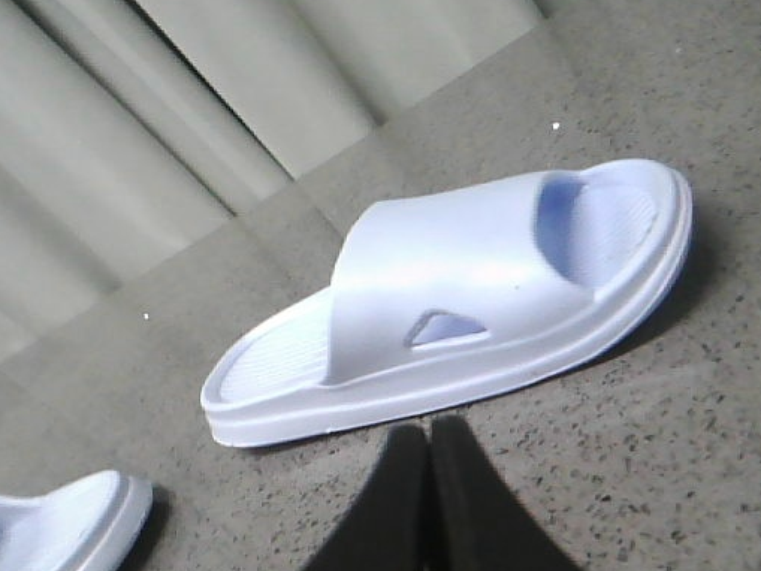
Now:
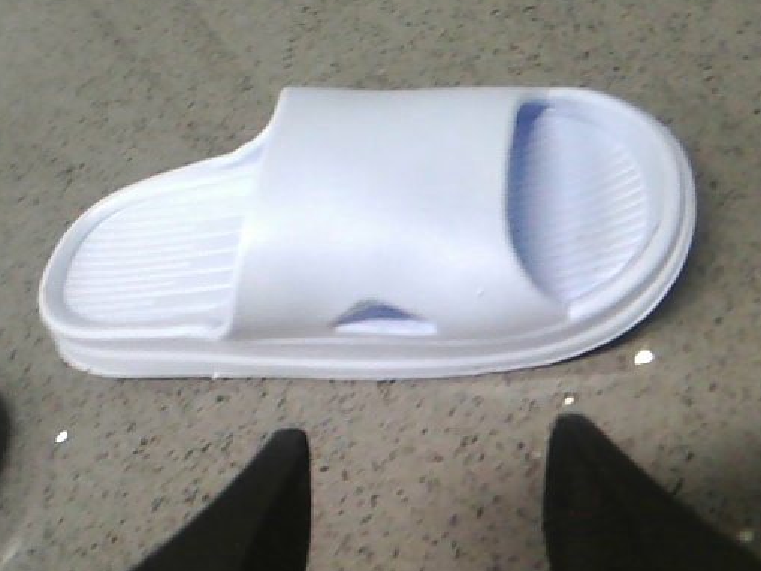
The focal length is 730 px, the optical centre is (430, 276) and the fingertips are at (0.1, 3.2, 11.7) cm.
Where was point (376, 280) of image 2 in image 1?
[434, 293]
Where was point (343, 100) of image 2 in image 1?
[410, 203]
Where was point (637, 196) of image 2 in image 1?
[647, 210]
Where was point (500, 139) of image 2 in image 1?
[531, 195]
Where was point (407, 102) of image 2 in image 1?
[457, 194]
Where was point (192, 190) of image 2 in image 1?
[317, 311]
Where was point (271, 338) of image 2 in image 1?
[365, 374]
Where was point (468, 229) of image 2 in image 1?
[503, 249]
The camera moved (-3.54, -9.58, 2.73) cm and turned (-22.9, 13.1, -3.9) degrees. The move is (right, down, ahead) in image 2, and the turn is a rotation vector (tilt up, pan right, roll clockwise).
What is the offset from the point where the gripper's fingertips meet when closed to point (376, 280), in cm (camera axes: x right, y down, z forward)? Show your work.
In image 1: (434, 293)
Lens distortion: small
Without the rotation = (434, 293) rotated by (22.9, -13.1, 3.9) degrees = (265, -23)
Parallax in y = -23 - 280 = -303 px
Pixels from centre = -23 - 276 = -299 px
Depth = (focal length * move down - pixels from centre * move ahead) / parallax = (730 * (-9.58) - (-299) * 2.73) / (-303) = (-6993.4 - (-816.27)) / (-303) = -6177.13 / (-303) = 20.4 cm
Right of the camera = (x - centre x) * depth / focal length = (376 - 430) * 20.4 / 730 = -1.5 cm
Down from the camera = (y - centre y) * depth / focal length = (280 - 276) * 20.4 / 730 = 0.1 cm
From the fingertips = (right, down, depth) - fingertips = (-1.5, 0.1, 20.4) - (0.1, 3.2, 11.7) = (-1.6, -3.1, 8.7) cm
Between the fingers? no
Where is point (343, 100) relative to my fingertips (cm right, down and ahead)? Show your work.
In image 1: (410, 203)
Lens distortion: small
Without the rotation = (410, 203) rotated by (22.9, -13.1, 3.9) degrees = (239, -140)
Parallax in y = -140 - 100 = -240 px
Pixels from centre = -140 - 276 = -416 px
Depth = (focal length * move down - pixels from centre * move ahead) / parallax = (730 * (-9.58) - (-416) * 2.73) / (-240) = (-6993.4 - (-1135.68)) / (-240) = -5857.72 / (-240) = 24.4 cm
Right of the camera = (x - centre x) * depth / focal length = (343 - 430) * 24.4 / 730 = -2.9 cm
Down from the camera = (y - centre y) * depth / focal length = (100 - 276) * 24.4 / 730 = -5.9 cm
From the fingertips = (right, down, depth) - fingertips = (-2.9, -5.9, 24.4) - (0.1, 3.2, 11.7) = (-3.0, -9.1, 12.7) cm
Between the fingers? no
